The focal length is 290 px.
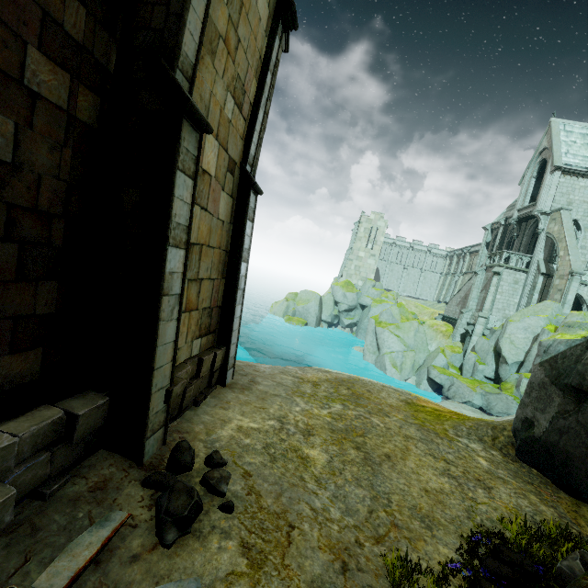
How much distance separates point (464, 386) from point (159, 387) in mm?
25330

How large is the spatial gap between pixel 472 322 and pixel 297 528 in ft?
105

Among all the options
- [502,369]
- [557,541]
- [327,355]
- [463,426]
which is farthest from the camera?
[327,355]

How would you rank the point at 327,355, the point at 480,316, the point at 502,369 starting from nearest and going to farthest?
the point at 502,369 < the point at 480,316 < the point at 327,355

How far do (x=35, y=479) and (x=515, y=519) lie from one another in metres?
7.92

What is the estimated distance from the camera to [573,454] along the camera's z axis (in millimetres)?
6969

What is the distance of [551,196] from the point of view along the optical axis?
2714cm

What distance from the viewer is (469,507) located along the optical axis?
235 inches

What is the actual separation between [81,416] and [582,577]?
7258mm

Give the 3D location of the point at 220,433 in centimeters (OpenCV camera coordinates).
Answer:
(-157, 299, 632)

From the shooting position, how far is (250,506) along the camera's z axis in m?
4.63

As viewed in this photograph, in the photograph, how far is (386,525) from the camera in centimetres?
511

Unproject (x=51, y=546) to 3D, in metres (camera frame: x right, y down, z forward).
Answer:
(-2.72, 2.84, 3.31)

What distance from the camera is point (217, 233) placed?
23.8ft

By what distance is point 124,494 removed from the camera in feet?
13.6

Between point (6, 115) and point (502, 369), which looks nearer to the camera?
point (6, 115)

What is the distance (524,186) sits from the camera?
31.0 metres

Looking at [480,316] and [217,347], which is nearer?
[217,347]

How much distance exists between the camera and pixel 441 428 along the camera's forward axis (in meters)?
9.38

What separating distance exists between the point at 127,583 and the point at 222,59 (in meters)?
8.47

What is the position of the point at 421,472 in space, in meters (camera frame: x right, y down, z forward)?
(2.94, 4.13, 6.79)

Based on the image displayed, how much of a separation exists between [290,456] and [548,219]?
3357 cm

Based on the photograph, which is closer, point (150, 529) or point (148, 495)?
point (150, 529)
